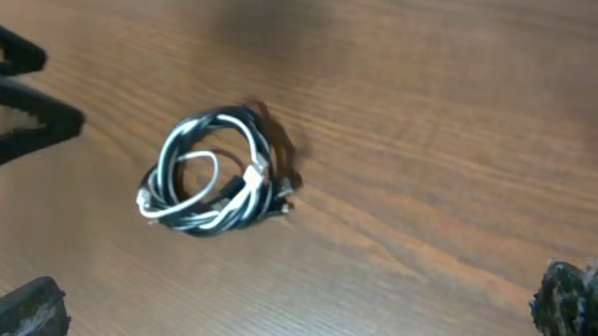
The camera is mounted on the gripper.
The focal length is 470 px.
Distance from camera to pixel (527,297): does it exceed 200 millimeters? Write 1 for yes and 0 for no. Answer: 1
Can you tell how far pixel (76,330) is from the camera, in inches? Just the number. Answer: 16.8
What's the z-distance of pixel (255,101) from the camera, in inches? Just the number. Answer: 16.3
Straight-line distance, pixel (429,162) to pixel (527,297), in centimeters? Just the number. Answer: 10.7
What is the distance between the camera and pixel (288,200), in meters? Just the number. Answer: 0.378
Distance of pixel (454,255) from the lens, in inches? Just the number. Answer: 12.7
